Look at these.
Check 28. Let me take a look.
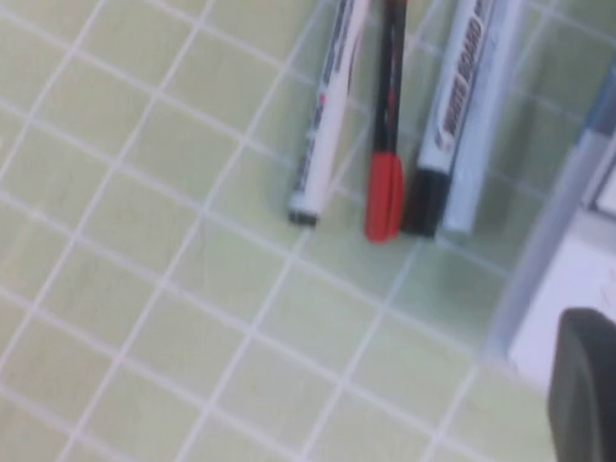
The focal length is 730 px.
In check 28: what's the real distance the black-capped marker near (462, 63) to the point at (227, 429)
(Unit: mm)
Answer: approx. 195 millimetres
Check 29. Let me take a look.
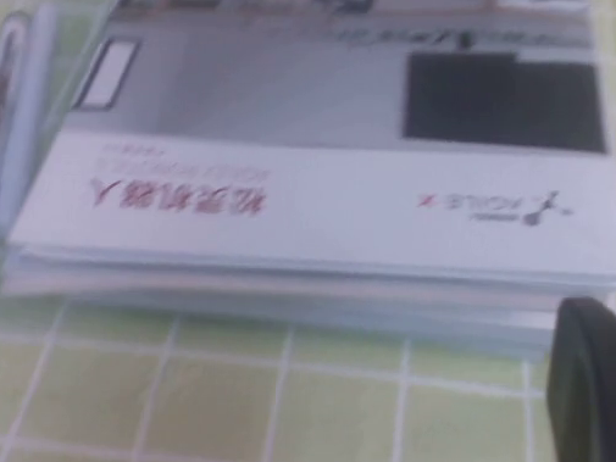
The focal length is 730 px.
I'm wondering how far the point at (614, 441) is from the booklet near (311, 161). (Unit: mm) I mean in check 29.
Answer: approx. 202 millimetres
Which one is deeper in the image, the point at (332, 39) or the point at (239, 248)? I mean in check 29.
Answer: the point at (332, 39)
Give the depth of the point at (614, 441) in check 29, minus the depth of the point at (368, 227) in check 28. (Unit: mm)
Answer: -253 millimetres
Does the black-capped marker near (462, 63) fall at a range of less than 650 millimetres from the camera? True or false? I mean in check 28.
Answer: true
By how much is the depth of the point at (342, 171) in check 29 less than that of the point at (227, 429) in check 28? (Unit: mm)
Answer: 65 millimetres
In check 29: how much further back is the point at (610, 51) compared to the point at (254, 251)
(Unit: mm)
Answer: approx. 143 millimetres
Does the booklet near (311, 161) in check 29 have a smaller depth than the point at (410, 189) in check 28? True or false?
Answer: true
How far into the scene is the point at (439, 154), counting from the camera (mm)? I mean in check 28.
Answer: approx. 330 millimetres
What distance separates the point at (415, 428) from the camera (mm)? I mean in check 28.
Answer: approx. 329 millimetres
